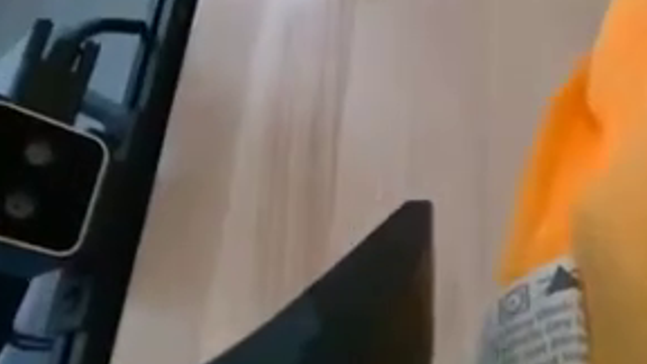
Which is at less depth: the point at (387,340) or the point at (81,290)? the point at (387,340)
Pick the farther one: the point at (544,55) or the point at (142,246). the point at (142,246)
From the camera, how far is the point at (394,1)? Roughly is fine. Write numbers in words. two hundred ten millimetres
I want to know how far the point at (142,246) is from the point at (394,1). Roughly is fine. Write numbers in words. one hundred twenty millimetres
Find the depth of the point at (454,266). Roughly is fine. Write numbers in words. one hundred sixty-one millimetres
Distance of the point at (401,174) from the lens? Roughly is fine. Write numbers in words. one hundred eighty-three millimetres
